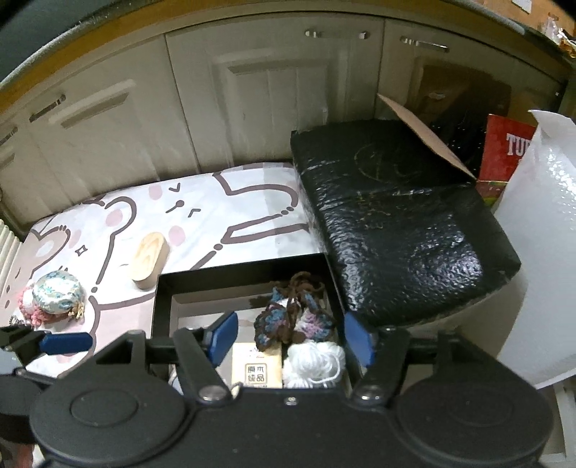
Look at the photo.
A straight line from the wooden oval block seen at (149, 255) to the large black wrapped package seen at (396, 215) would be 35 cm long.
The depth of the tan carton seen at (256, 365) is 26 cm.
The straight-line distance between the point at (192, 211) and the tan carton seen at (256, 365) is 30 cm.
The estimated depth of the wooden oval block seen at (149, 255) from the camera is 36 cm.
For the black open box seen at (158, 298) versus the point at (173, 224), closer to the camera is the black open box seen at (158, 298).
